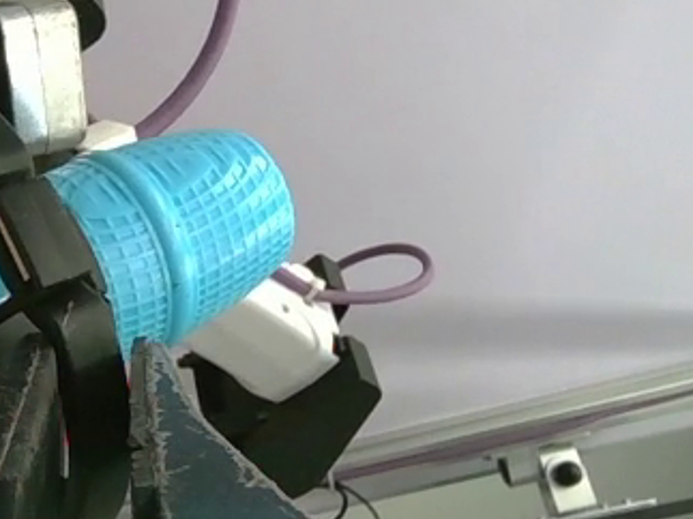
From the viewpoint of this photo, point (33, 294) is 14.6 centimeters away.
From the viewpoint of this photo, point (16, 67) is 23.1 centimeters away.
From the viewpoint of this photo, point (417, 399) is 91.1 centimeters away.
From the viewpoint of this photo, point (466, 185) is 84.2 centimeters away.
